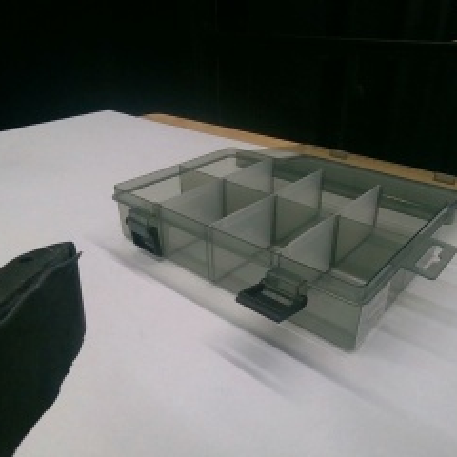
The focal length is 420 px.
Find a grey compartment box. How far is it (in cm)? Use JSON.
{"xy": [305, 252], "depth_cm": 23.8}
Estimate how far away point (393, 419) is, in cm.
17.7
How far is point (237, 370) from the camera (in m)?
0.201
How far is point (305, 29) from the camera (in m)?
1.488
